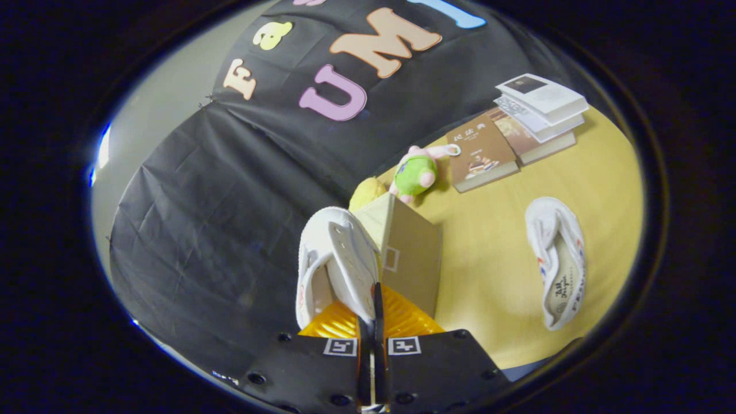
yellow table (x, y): [495, 287]
